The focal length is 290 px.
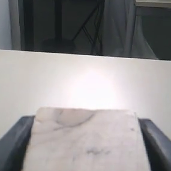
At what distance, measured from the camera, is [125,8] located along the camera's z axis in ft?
6.958

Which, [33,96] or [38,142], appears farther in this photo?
[33,96]

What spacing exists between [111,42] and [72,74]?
66.34 inches

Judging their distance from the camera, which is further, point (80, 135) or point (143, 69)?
point (143, 69)

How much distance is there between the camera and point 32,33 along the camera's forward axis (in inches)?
79.55

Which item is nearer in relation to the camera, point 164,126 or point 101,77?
point 164,126

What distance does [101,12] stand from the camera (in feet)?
8.521

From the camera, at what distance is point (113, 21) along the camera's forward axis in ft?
7.713

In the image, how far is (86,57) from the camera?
844 millimetres

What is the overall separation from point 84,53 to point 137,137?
250.9 centimetres

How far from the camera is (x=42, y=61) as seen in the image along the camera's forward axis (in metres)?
0.803

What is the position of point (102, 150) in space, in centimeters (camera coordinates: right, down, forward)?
(0.5, 1.9, 9.1)

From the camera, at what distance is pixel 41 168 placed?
8.1 centimetres

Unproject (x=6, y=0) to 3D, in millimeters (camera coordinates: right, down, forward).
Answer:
(-354, -383, 1305)

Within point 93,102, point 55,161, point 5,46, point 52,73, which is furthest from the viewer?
point 5,46

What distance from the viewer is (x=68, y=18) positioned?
3.156m

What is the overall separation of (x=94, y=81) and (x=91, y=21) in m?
2.336

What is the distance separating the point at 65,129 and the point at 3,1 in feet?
4.154

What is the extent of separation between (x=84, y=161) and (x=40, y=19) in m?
3.082

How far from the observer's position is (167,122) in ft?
1.975

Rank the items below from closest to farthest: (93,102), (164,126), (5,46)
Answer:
1. (164,126)
2. (93,102)
3. (5,46)

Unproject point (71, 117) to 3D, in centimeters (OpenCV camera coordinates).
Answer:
(-0.5, 1.2, 10.8)

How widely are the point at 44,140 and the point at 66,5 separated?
3593 millimetres
